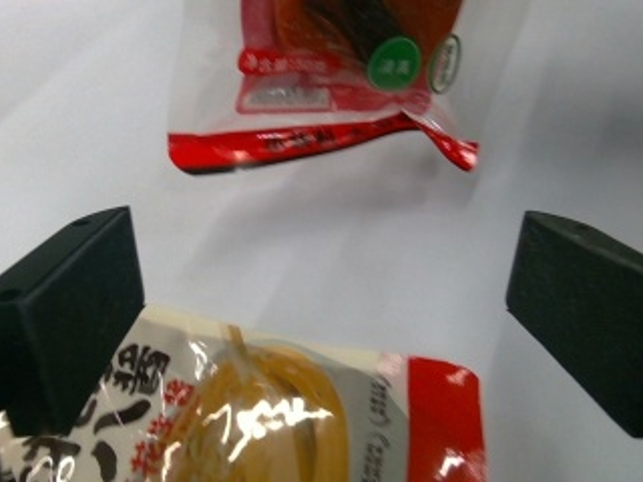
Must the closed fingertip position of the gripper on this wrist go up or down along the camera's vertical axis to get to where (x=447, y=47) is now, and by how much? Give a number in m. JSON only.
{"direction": "up", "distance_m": 0.070}

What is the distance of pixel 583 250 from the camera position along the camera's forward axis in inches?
3.28

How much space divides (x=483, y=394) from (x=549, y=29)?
214 mm

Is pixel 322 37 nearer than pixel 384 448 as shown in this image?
No

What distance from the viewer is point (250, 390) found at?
12.6 cm

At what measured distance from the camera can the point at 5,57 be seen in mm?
223

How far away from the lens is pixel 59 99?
0.683 ft

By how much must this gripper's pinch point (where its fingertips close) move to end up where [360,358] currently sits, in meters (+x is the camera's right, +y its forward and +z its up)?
(0.009, 0.029, -0.036)

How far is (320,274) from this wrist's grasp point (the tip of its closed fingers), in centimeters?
5.5

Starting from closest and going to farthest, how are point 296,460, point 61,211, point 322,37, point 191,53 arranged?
point 296,460 < point 322,37 < point 61,211 < point 191,53

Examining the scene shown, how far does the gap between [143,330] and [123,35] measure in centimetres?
18.1

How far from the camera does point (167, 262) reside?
16.5cm

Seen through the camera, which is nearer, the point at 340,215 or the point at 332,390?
the point at 332,390

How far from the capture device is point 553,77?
0.23m

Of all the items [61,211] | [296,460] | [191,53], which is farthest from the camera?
[191,53]

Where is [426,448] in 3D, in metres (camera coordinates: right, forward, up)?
(0.028, 0.119, -0.056)

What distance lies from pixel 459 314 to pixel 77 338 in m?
0.13

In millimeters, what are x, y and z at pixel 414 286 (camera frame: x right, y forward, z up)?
(35, 166, -17)

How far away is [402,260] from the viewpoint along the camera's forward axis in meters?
0.17

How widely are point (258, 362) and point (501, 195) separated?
12.4 cm

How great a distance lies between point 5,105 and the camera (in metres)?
0.20

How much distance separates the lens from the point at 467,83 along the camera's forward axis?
0.738 feet

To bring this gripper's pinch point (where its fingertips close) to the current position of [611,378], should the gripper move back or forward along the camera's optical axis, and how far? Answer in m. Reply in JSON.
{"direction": "back", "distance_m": 0.035}

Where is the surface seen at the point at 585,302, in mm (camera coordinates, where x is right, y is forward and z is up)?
(48, 83, -11)

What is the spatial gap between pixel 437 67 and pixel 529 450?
131mm

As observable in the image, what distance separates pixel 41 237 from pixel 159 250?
4.9 centimetres

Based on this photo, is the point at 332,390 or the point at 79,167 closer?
the point at 332,390
